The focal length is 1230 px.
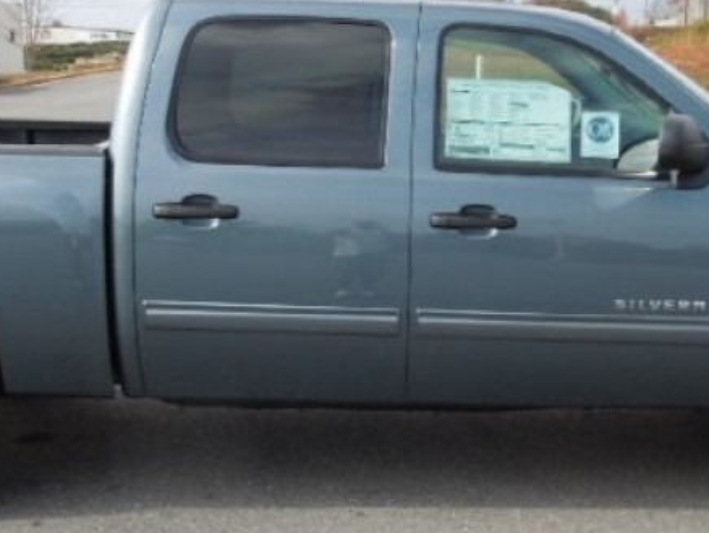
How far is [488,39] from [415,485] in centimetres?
176

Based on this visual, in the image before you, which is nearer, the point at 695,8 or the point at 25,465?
the point at 25,465

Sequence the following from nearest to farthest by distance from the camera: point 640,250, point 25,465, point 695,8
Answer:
point 640,250
point 25,465
point 695,8

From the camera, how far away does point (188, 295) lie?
4407 millimetres

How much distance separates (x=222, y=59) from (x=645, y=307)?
5.83ft

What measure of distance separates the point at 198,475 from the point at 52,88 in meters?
36.1

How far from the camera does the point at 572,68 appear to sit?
4565 millimetres

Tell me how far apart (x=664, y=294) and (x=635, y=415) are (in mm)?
1639

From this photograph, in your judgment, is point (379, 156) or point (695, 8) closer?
point (379, 156)

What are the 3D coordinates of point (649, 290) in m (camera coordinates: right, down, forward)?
(1.05, 0.09, 4.37)

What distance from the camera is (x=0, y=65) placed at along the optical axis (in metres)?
55.7

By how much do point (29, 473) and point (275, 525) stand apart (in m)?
1.20

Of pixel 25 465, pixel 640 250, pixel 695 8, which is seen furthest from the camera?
pixel 695 8

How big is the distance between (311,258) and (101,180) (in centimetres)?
80

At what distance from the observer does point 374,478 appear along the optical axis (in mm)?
4972

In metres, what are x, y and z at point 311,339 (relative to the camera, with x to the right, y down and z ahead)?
(-0.16, 0.26, 4.44)

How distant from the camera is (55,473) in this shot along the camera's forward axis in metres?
5.05

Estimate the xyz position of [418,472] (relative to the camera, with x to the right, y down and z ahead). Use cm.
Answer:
(26, 85, 505)

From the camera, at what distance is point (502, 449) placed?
536 centimetres

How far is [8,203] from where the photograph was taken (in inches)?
173

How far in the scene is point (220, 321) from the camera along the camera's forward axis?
443 cm

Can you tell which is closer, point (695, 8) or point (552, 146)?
point (552, 146)

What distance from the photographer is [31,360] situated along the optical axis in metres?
4.53
